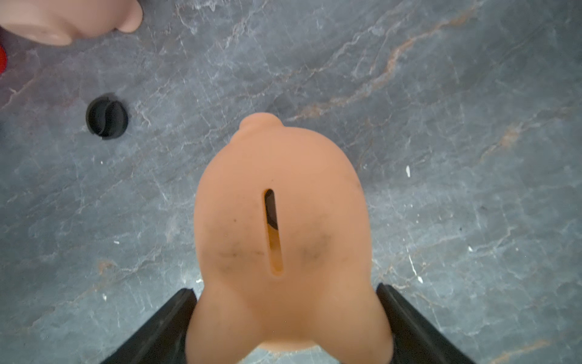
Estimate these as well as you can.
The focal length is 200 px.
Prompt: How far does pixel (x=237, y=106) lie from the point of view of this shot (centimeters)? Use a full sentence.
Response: The distance between the lens and pixel (x=237, y=106) is 18 cm.

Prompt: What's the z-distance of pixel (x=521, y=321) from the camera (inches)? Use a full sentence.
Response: Pixel (x=521, y=321) appears at a camera distance of 7 in.

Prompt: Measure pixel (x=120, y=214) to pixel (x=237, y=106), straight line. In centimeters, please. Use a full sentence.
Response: The distance separating pixel (x=120, y=214) and pixel (x=237, y=106) is roughly 15 cm.

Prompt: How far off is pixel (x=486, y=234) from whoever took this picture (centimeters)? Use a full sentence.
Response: From the lens, pixel (x=486, y=234) is about 17 cm away.

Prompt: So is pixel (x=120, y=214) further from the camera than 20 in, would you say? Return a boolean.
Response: False

